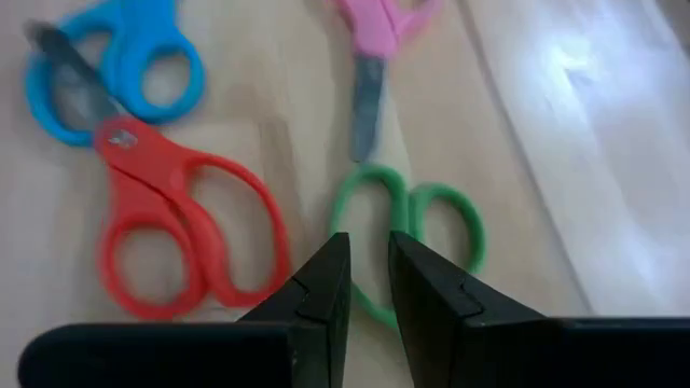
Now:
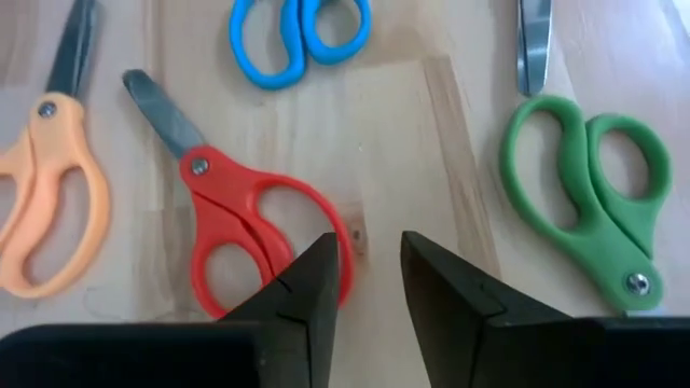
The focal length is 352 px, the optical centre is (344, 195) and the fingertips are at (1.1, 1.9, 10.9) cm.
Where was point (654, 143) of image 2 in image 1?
[472, 213]
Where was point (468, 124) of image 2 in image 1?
[300, 186]
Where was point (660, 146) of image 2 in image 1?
[476, 215]
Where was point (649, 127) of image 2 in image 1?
[467, 198]
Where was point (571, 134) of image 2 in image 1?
[398, 202]
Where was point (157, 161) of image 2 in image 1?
out of view
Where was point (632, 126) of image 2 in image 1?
[454, 195]
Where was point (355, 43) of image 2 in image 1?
[183, 103]
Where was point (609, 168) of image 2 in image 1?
[435, 235]
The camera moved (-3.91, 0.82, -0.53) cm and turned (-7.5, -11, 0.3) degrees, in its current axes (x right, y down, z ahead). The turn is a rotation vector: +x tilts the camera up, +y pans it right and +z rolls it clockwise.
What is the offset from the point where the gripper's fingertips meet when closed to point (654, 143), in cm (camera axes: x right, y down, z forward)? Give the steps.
In image 1: (472, 213)
Lens distortion: small
With the camera's turn undone = (472, 213) rotated by (7.5, 11, -0.3) degrees = (556, 165)
Disparity in x = 556 − 654 = -98 px
Pixels from centre = 556 − 344 = 212 px
Depth = (focal length × move right − pixels from centre × move ahead) ÷ disparity = (352 × (-3.91) − 212 × (-0.53)) ÷ (-98) = (-1376.32 − (-112.36)) ÷ (-98) = -1263.96 ÷ (-98) = 12.9 cm
Right of the camera ≈ 11.5 cm
Down from the camera ≈ -1.9 cm
From the fingertips = (right, down, depth) − fingertips = (11.5, -1.9, 12.9) − (1.1, 1.9, 10.9) = (10.4, -3.8, 2.0) cm
Is that point where the fingertips would close? no
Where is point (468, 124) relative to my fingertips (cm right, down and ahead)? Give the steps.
In image 1: (300, 186)
Lens distortion: small
With the camera's turn undone = (300, 186) rotated by (7.5, 11, -0.3) degrees = (368, 140)
Disparity in x = 368 − 468 = -100 px
Pixels from centre = 368 − 344 = 24 px
Depth = (focal length × move right − pixels from centre × move ahead) ÷ disparity = (352 × (-3.91) − 24 × (-0.53)) ÷ (-100) = (-1376.32 − (-12.72)) ÷ (-100) = -1363.6 ÷ (-100) = 13.6 cm
Right of the camera = (x − centre x) × depth ÷ focal length = (468 − 344) × 13.6 ÷ 352 = 4.8 cm
Down from the camera = (y − centre y) × depth ÷ focal length = (124 − 195) × 13.6 ÷ 352 = -2.7 cm
From the fingertips = (right, down, depth) − fingertips = (4.8, -2.7, 13.6) − (1.1, 1.9, 10.9) = (3.7, -4.6, 2.7) cm
Is that point where the fingertips would close? no
